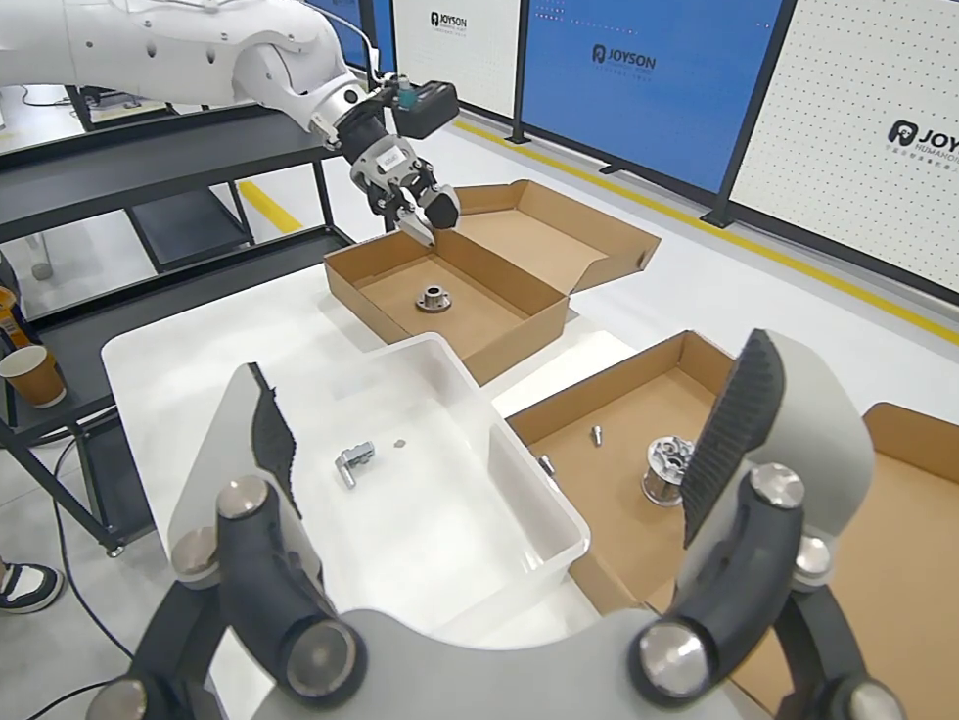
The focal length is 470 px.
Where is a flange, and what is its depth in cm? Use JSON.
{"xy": [435, 301], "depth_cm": 68.9}
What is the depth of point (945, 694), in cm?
28.1
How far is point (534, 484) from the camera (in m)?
0.414
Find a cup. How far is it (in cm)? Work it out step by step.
Position in the image: (28, 374)
Edges: (13, 352), (60, 402)
Apparent span = √((60 - 13)² + (402 - 352)²) = 69 px
Real span ≈ 10.9 cm
Distance from the camera = focal length · real span / apparent span = 470 · 10.9 / 69 = 74.2 cm
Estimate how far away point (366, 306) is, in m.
0.639
